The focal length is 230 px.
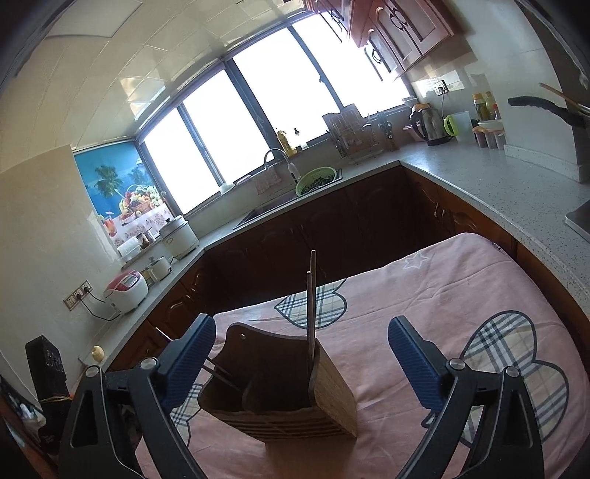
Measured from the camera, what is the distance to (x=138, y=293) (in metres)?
1.035

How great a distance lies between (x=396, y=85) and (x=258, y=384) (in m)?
1.984

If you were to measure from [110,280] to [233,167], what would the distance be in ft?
4.558

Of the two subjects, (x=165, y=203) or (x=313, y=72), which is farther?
(x=165, y=203)

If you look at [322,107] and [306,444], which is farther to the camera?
[322,107]

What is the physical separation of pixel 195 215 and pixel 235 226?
0.728m

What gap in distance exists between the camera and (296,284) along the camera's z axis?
4.764 ft

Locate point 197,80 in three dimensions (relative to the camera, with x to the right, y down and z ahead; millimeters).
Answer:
(-917, -1559, 1460)

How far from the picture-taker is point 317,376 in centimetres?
16.7

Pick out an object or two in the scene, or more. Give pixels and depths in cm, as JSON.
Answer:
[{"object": "wooden utensil holder", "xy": [332, 390], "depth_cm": 18.4}, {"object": "grey L-shaped counter", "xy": [479, 176], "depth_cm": 45.1}]

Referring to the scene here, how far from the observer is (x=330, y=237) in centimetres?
127.3

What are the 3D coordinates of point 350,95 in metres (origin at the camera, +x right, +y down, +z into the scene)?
(0.402, -1.219, 1.427)

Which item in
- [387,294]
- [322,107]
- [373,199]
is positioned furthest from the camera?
[322,107]

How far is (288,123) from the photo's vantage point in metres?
1.606

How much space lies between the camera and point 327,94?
1447mm

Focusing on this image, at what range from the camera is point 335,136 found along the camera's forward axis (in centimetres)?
137.3

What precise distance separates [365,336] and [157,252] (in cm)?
183.0

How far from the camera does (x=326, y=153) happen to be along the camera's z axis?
1546mm
